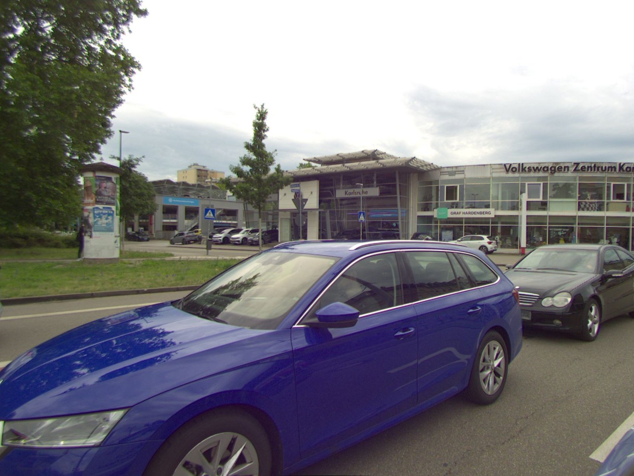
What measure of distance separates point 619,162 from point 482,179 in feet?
33.8

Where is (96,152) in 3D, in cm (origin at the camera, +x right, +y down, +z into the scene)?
(-1412, -530, 2555)

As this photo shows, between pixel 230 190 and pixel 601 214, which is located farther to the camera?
pixel 601 214

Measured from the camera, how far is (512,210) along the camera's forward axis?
32263mm

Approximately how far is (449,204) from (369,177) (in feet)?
34.4

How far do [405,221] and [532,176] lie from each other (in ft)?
37.0

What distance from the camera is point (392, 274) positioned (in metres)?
4.30

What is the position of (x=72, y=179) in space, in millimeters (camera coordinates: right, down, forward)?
(-15336, -3558, 25097)

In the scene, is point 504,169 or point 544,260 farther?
point 504,169

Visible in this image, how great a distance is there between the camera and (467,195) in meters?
38.0

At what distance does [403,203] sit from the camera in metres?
37.3

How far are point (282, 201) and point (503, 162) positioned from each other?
2173cm

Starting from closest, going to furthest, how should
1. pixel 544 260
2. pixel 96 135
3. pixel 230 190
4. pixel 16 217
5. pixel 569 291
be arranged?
pixel 569 291
pixel 544 260
pixel 230 190
pixel 16 217
pixel 96 135

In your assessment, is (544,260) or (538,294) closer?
(538,294)

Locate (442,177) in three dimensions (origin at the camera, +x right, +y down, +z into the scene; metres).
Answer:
(11.24, -5.17, 34.89)

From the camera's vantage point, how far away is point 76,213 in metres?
22.8

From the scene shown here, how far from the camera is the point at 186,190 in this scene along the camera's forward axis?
78255mm

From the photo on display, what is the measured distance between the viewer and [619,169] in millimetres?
30744

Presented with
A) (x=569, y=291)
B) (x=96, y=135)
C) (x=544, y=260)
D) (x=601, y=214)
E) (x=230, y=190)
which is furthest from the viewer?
(x=601, y=214)

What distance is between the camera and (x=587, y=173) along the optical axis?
30.9 meters

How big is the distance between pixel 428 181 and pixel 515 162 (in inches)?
313

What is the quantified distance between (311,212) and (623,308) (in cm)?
3343

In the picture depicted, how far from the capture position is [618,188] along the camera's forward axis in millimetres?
34421
